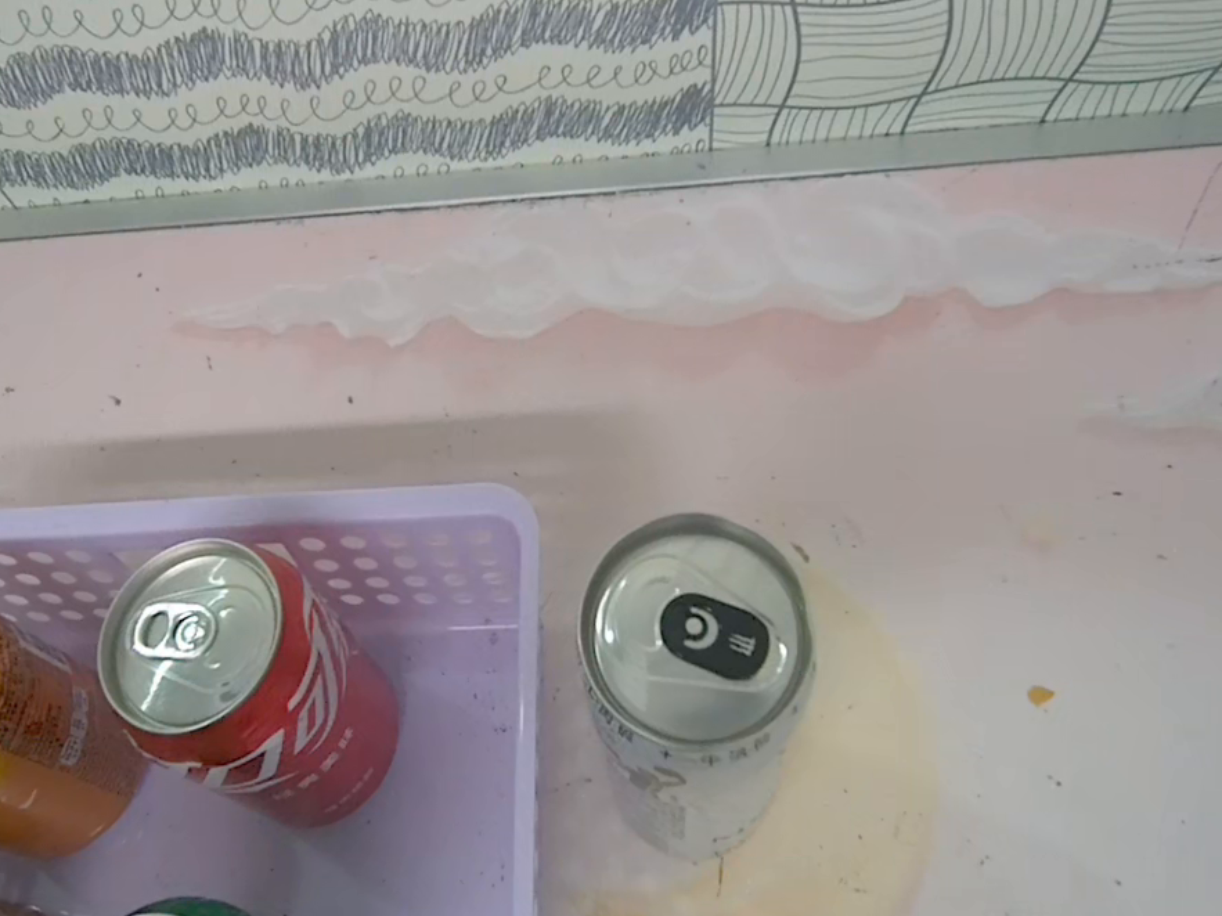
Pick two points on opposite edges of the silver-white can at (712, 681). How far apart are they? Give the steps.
True span ≈ 5.1 cm
Opposite edges: (592, 708), (812, 659)
Span in the image = sqrt((812 - 592)^2 + (708 - 659)^2) = 225 px
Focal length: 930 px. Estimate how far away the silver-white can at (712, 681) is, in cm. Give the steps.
Depth = focal length * true span / span in the image = 930 * 5.1 / 225 = 21.1 cm
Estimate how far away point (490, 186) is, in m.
0.51
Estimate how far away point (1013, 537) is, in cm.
36.4
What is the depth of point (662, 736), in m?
0.21
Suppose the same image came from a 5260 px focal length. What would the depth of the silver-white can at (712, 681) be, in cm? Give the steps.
Depth = focal length * true span / span in the image = 5260 * 5.1 / 225 = 119.2 cm
